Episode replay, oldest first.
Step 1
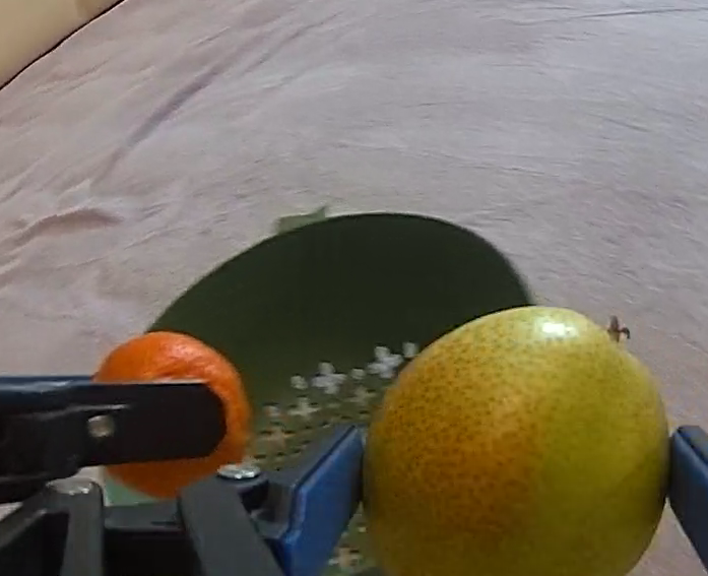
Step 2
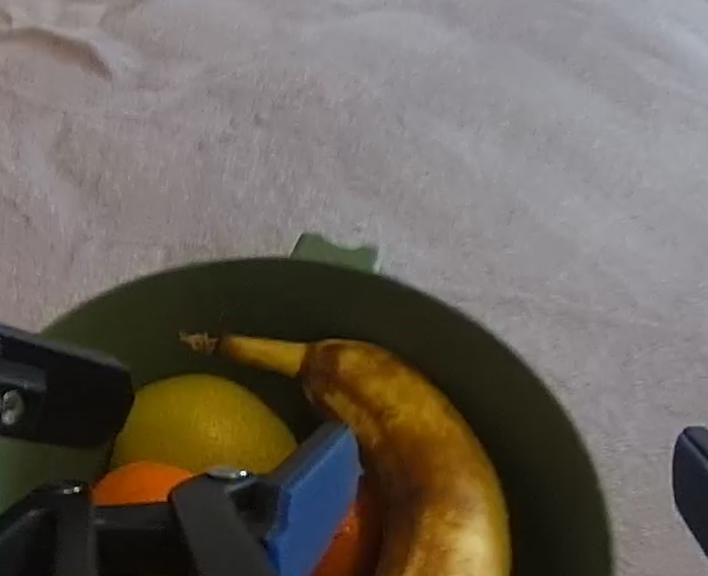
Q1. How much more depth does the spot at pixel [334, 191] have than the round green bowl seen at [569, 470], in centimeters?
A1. Roughly 20.1 cm farther from the camera.

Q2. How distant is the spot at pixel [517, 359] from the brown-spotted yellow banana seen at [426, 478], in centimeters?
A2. Best guess: 4.9 cm.

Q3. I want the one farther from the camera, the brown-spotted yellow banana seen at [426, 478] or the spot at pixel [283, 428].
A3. Looks like the spot at pixel [283, 428].

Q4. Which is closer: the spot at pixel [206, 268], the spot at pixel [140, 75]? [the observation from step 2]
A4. That would be the spot at pixel [206, 268].

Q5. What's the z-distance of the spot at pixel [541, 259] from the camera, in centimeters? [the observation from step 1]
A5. It's about 43.9 cm away.

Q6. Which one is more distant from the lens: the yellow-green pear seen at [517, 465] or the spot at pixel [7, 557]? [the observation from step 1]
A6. The yellow-green pear seen at [517, 465] lies farther out.

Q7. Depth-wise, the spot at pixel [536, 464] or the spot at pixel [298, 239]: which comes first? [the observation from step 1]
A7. The spot at pixel [536, 464] is closer to the camera.

